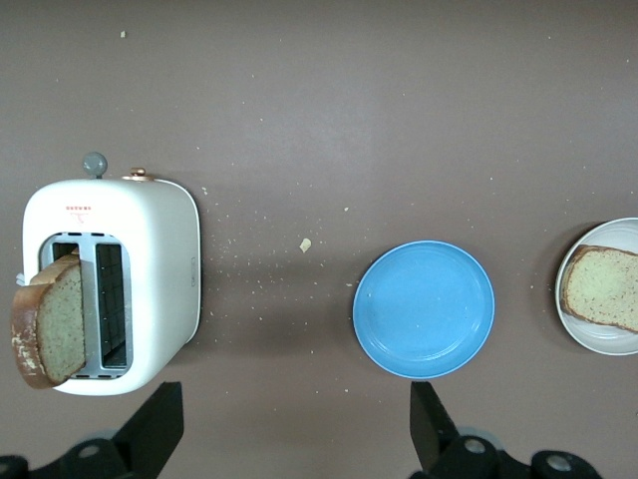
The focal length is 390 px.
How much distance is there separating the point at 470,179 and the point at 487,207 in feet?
0.155

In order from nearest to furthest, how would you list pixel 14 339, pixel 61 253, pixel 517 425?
1. pixel 14 339
2. pixel 61 253
3. pixel 517 425

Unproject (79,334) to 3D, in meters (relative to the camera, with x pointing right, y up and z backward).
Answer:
(-0.240, -0.090, -0.378)

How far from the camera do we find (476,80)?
51.4cm

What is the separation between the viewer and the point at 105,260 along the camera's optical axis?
402 mm

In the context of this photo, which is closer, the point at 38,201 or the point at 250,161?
the point at 38,201

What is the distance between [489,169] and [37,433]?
29.88 inches

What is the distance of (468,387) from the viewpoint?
575 mm

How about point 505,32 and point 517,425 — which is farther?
point 517,425

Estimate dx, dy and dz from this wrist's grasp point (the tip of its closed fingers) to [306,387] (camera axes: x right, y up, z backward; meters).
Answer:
(-0.013, -0.150, -0.404)

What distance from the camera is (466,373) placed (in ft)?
1.876

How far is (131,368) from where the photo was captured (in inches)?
15.23

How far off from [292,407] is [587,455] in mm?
465

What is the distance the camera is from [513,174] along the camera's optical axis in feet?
1.749

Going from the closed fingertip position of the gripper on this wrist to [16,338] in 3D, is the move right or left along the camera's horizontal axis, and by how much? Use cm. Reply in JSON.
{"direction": "left", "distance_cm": 23.6}

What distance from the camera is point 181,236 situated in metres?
0.454

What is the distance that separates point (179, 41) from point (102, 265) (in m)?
0.306

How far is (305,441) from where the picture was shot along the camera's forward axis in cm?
58.1

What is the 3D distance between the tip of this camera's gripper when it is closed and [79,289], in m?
0.312

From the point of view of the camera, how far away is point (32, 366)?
317 millimetres

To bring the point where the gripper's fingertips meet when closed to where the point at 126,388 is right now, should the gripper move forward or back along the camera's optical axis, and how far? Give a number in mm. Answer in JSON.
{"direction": "forward", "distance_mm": 227}

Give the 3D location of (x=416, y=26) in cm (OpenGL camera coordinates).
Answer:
(12.3, 28.5, -50.2)

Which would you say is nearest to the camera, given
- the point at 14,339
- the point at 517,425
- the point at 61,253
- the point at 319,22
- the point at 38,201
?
the point at 14,339

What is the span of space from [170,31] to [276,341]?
44.0cm

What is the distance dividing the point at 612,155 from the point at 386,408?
19.03 inches

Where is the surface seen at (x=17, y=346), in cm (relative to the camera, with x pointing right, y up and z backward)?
(-24.7, -8.3, -31.0)

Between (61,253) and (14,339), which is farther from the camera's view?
(61,253)
